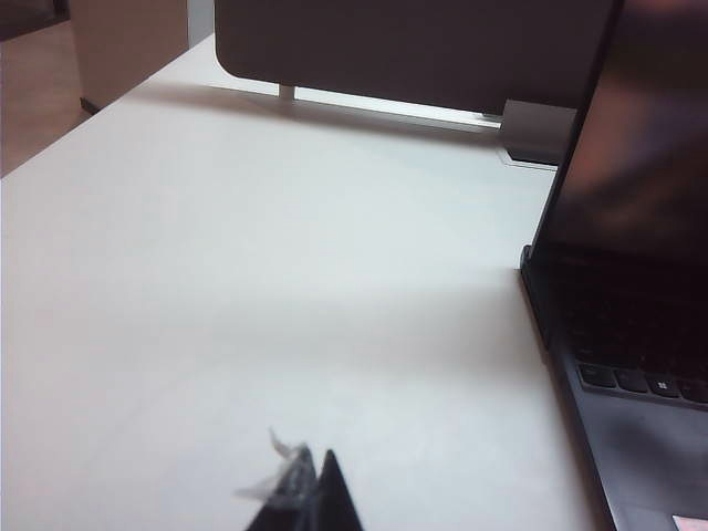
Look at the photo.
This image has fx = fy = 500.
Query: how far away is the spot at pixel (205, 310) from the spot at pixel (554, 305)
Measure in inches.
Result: About 9.5 inches apart.
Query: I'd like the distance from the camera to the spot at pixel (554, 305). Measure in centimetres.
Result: Somewhere near 35.7 centimetres.
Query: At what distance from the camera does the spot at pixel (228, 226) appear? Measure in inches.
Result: It's roughly 16.9 inches from the lens.
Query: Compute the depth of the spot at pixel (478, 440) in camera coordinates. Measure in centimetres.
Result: That's 27.3 centimetres.
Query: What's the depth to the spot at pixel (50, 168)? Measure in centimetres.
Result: 47.2 centimetres, roughly.
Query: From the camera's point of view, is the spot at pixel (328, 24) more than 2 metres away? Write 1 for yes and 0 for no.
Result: 0
